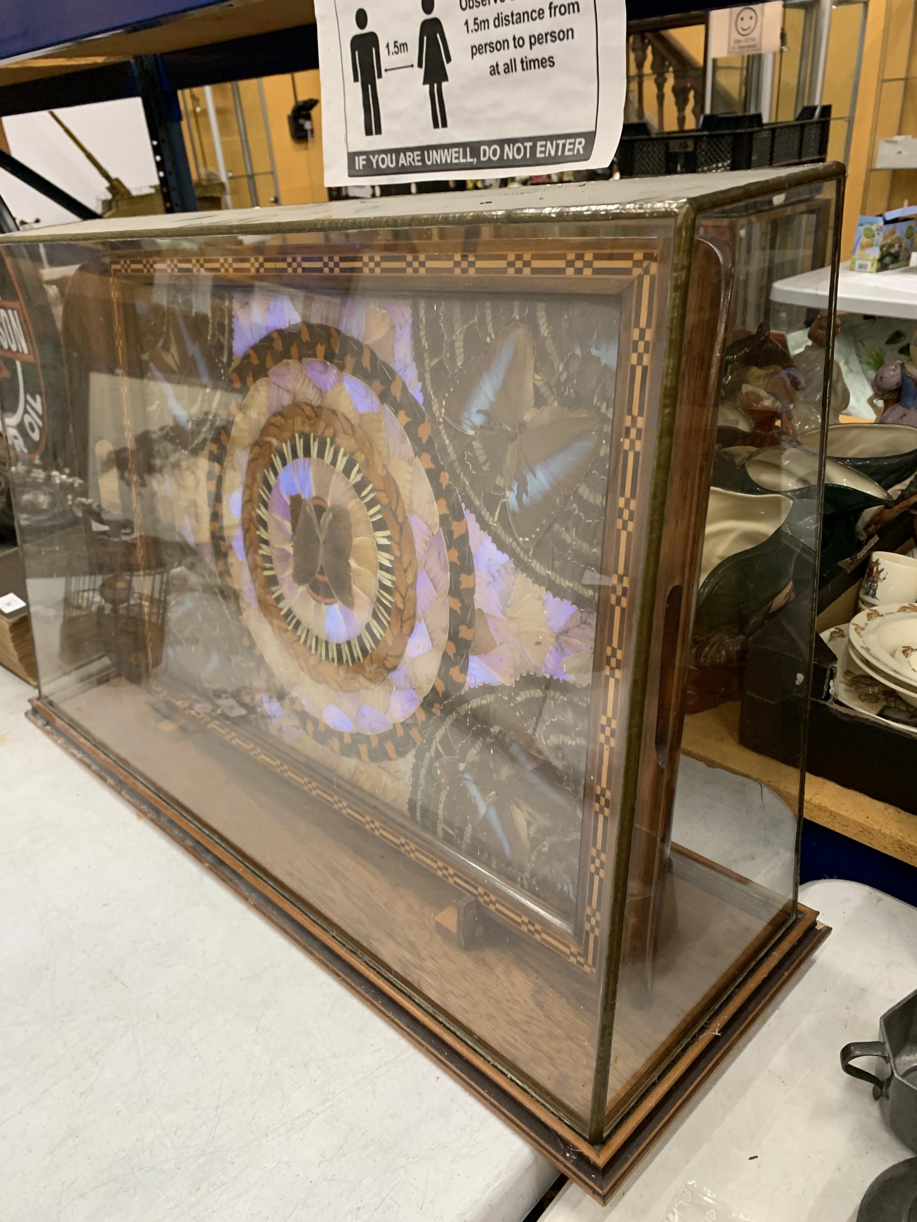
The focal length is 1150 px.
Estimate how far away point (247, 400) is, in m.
0.707
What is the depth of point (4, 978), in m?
0.706
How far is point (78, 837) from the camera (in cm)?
82.6
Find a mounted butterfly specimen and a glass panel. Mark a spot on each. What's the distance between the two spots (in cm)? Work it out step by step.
Mounted butterfly specimen: pixel (521, 433), depth ≈ 54.0 cm
Glass panel: pixel (731, 639), depth ≈ 60.1 cm
Difference in the image plane ≈ 15.1 cm
Depth difference = 60.1 − 54.0 = 6.1 cm
Straight-line distance = √(difference in the image plane² + depth difference²) = √(15.1² + 6.1²) = 16.3 cm
